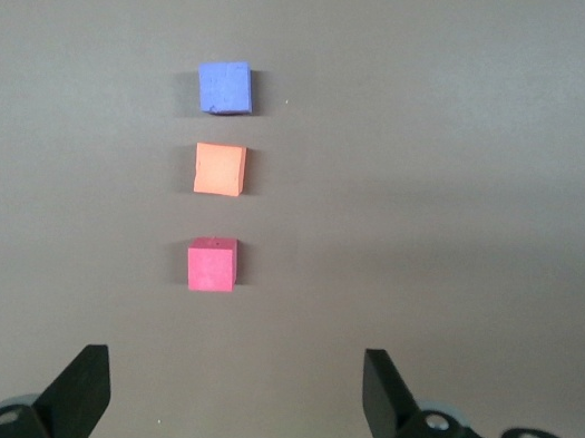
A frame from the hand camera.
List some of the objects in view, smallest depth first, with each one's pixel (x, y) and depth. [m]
blue cube: [224, 87]; 0.540 m
orange cube: [220, 167]; 0.554 m
pink cube: [212, 261]; 0.582 m

